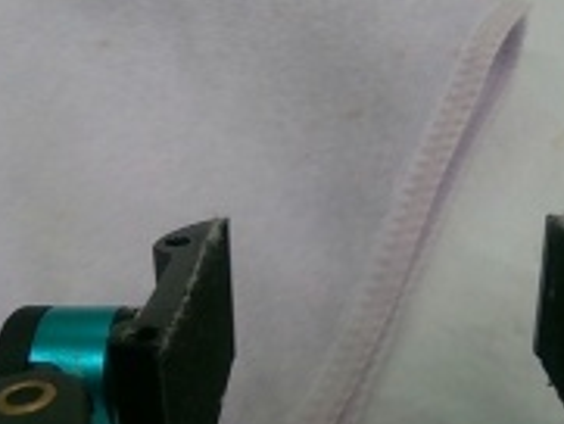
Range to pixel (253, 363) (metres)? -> About 0.125m.
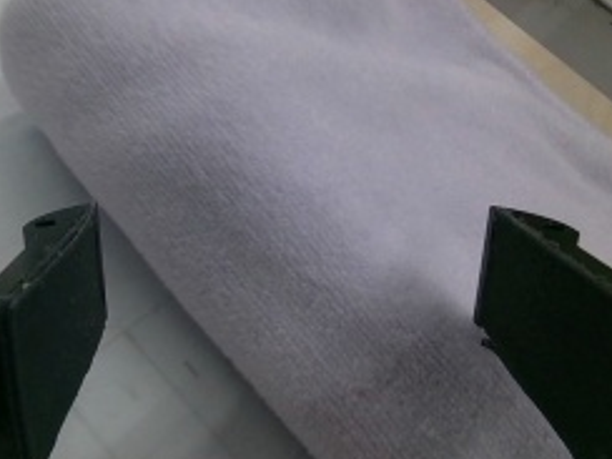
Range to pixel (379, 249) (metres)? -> About 0.112m.
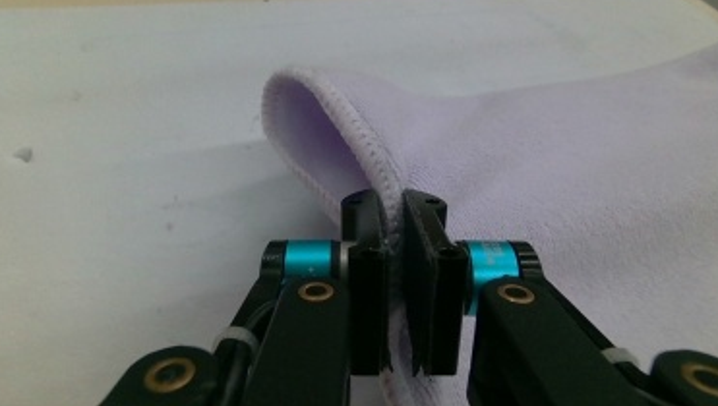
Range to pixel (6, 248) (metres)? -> About 0.124m.
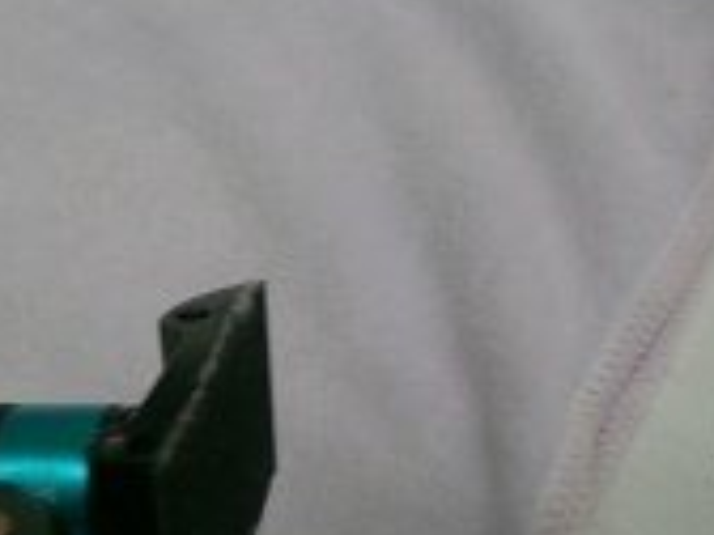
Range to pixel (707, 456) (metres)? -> About 0.149m.
